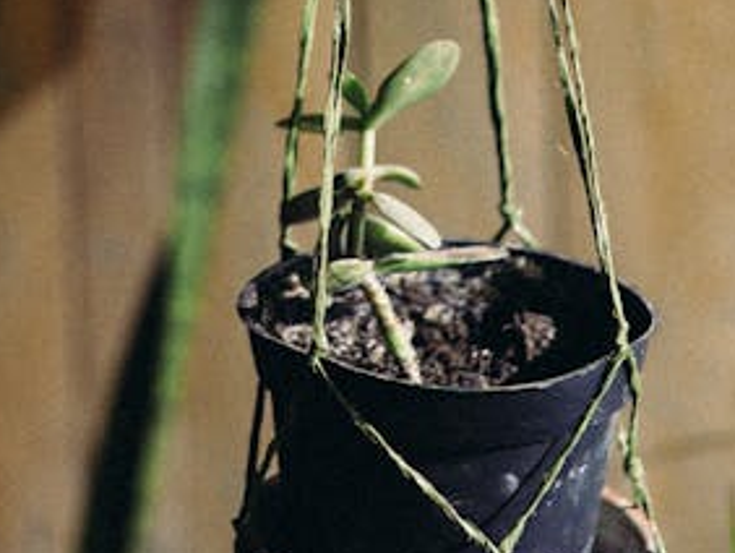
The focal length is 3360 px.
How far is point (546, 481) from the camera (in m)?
0.881
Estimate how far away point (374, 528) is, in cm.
88.9
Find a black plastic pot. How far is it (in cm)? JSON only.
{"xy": [446, 447], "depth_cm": 87.6}
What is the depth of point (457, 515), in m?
0.874
